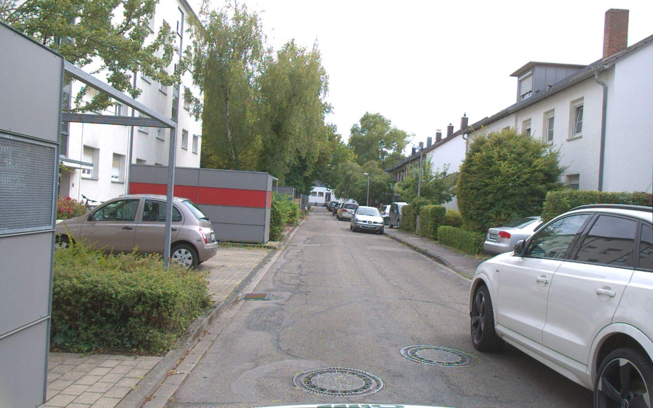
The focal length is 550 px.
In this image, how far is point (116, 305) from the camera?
5420 mm

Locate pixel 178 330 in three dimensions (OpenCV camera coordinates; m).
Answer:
(-1.62, 1.30, 5.80)

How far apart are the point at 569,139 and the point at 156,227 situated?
1592 centimetres

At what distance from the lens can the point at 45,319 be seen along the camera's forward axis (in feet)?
11.3

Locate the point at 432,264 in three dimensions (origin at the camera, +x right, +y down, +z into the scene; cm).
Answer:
(281, 170, 1529)

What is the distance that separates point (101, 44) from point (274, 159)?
27277mm

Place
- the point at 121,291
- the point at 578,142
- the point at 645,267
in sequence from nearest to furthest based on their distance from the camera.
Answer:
the point at 645,267 → the point at 121,291 → the point at 578,142

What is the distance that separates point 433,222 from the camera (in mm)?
25214

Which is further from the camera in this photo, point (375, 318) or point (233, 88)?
point (233, 88)

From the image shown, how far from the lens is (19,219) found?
3091 mm

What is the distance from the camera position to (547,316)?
4.68 metres

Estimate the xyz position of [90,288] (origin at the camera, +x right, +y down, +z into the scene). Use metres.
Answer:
(-2.30, 0.80, 5.25)

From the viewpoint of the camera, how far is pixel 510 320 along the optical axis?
17.6 feet

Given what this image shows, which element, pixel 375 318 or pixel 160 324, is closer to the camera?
pixel 160 324

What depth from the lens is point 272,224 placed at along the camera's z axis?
21225 mm

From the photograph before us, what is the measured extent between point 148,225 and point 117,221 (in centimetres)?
62

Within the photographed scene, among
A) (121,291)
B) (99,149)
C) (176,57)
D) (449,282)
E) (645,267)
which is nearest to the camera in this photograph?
(645,267)

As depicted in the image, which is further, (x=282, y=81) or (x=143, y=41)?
(x=282, y=81)

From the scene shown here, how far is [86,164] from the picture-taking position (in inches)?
857

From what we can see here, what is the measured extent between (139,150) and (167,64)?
2537cm

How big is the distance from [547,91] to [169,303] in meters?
20.3

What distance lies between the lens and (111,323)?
5407mm

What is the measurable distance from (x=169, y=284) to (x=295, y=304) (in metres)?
3.11
